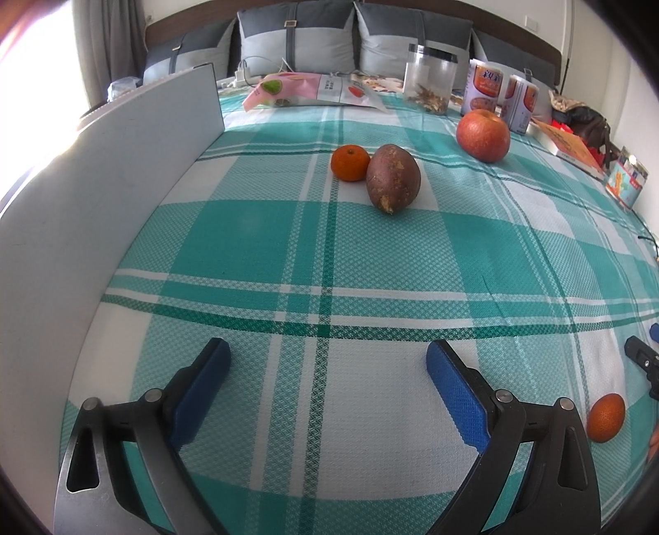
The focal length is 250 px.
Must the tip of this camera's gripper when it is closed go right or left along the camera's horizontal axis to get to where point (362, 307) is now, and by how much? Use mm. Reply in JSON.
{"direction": "right", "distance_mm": 18}

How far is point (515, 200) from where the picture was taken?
0.622 ft

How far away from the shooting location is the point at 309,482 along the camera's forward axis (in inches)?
3.05

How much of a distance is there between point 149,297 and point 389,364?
142 mm

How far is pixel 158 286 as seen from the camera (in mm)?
134

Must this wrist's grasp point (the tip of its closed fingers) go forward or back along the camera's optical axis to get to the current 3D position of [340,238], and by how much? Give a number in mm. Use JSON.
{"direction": "forward", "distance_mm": 26}

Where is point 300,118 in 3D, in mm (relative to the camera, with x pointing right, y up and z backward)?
(-34, 203, -291)

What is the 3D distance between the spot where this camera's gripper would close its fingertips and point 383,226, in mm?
81

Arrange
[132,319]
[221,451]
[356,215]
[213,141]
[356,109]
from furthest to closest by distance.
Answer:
[356,109] → [213,141] → [356,215] → [132,319] → [221,451]

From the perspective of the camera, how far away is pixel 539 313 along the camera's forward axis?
11.9cm

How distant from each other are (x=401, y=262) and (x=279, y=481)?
0.130 m

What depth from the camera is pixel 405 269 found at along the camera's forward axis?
0.141 metres

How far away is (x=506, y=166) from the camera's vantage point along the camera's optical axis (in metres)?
0.235

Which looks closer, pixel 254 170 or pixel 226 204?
pixel 226 204

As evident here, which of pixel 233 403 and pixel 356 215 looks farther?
pixel 356 215

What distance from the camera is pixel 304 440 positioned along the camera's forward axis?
0.089m

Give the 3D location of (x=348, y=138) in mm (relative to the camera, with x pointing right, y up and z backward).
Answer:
(24, 144, -247)

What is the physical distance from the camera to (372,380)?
0.105 metres

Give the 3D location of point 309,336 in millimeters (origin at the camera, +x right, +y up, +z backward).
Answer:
(-8, -30, -119)

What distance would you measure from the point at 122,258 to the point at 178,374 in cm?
13.5

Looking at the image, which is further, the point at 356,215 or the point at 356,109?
the point at 356,109

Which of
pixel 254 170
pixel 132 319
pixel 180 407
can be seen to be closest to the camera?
pixel 180 407

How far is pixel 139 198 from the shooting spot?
0.159 m

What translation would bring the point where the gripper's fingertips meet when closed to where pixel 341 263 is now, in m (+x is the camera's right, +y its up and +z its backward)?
(0.008, 0.040, -0.014)

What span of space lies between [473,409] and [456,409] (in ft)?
0.040

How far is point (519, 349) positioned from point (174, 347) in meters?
0.187

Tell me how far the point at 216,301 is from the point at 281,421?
0.072m
